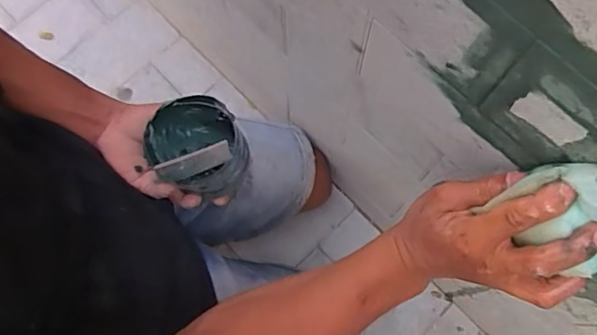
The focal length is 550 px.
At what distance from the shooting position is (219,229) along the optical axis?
2.174 ft

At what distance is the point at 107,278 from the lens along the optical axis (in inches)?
20.81

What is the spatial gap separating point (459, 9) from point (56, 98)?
0.397m

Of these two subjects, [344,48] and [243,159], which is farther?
[243,159]

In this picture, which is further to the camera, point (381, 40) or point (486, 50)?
point (381, 40)

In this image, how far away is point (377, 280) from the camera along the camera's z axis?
424mm

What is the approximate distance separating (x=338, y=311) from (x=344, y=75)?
0.221 meters

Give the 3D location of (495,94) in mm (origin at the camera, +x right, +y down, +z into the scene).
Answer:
(127, -47, 350)

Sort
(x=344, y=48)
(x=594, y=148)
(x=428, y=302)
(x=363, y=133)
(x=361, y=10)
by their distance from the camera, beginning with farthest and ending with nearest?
(x=428, y=302) > (x=363, y=133) > (x=344, y=48) > (x=361, y=10) > (x=594, y=148)

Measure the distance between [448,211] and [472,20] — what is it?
0.143m

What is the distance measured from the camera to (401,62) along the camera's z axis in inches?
16.32

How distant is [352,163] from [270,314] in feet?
1.075

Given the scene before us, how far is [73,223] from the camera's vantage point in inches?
20.36

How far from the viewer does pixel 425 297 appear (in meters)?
0.813

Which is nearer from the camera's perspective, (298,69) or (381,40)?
(381,40)

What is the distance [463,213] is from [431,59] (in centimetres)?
11.2

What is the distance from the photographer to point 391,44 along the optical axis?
0.407 meters

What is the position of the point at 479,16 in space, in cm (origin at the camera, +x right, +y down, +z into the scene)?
(10.2, -8.5, 30.6)

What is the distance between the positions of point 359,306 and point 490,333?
444 millimetres

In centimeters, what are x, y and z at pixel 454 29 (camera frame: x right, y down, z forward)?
(9.5, -8.4, 33.4)

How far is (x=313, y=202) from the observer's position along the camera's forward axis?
79.4 centimetres

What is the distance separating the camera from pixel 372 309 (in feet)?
1.405

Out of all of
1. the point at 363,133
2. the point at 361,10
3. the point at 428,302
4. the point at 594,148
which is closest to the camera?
the point at 594,148
